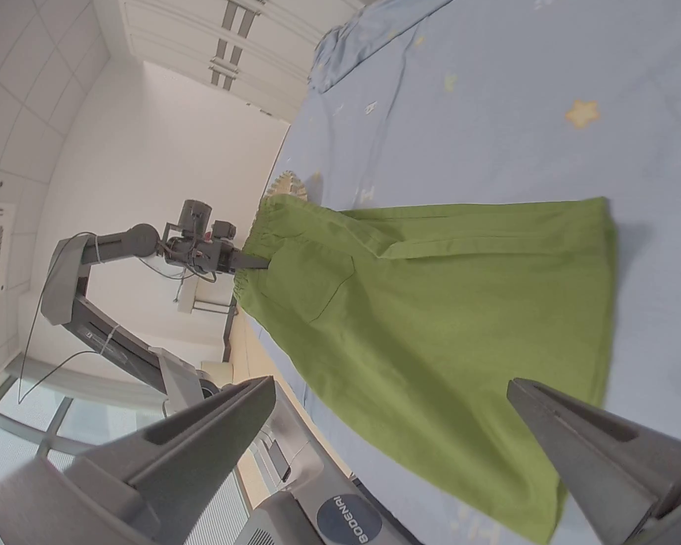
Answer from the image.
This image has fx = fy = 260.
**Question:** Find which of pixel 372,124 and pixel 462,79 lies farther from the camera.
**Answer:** Pixel 372,124.

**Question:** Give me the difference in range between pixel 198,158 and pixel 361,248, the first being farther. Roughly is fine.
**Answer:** About 2.46m.

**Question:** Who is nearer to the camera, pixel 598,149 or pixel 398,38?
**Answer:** Pixel 598,149.

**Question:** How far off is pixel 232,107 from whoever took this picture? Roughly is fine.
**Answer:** About 2.67m.

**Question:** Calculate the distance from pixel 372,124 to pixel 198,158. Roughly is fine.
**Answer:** About 3.15m.

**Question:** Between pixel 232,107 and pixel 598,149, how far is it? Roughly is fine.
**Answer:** About 3.52m.

